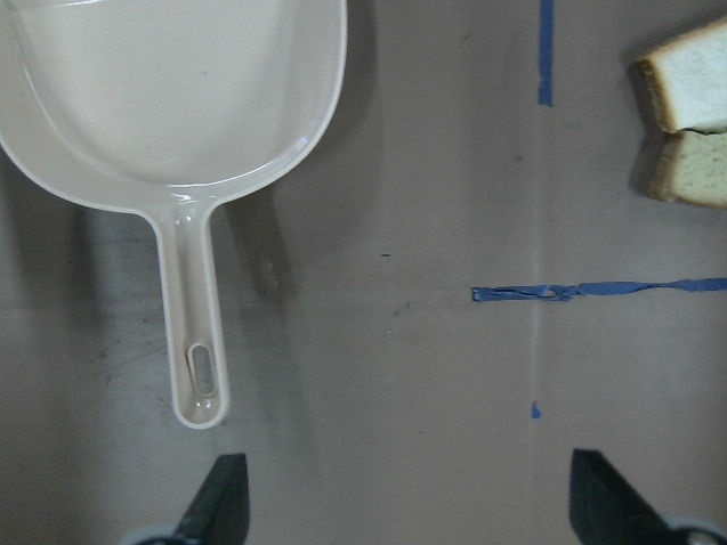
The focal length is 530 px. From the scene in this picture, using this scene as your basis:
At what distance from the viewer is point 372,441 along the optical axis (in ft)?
1.365

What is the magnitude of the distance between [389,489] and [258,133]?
0.956ft

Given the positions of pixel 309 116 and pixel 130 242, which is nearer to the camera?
pixel 309 116

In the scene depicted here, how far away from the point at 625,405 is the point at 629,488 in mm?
339

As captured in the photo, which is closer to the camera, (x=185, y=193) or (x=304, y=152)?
(x=304, y=152)

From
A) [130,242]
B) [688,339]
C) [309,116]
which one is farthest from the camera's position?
[688,339]

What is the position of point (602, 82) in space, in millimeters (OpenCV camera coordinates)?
(169, -135, 375)

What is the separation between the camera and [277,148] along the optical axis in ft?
1.221

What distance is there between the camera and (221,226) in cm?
38.2

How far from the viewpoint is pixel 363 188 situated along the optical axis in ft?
1.249

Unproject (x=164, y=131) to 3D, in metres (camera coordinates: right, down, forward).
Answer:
(-0.137, -0.097, 0.367)

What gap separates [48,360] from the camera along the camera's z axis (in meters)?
0.394

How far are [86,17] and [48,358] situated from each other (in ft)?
0.795

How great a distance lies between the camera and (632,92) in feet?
1.238

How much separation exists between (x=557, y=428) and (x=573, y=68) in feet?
0.891

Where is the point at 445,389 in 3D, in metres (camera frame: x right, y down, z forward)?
(0.064, 0.091, 0.411)

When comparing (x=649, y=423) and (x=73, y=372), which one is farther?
(x=649, y=423)

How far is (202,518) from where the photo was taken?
11.2cm

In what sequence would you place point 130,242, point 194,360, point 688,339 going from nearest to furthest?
1. point 194,360
2. point 130,242
3. point 688,339

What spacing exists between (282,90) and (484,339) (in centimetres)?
23.3

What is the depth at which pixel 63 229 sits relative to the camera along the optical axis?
1.240 feet

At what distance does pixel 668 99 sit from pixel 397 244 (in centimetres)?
21.1

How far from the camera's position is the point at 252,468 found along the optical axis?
1.365 feet
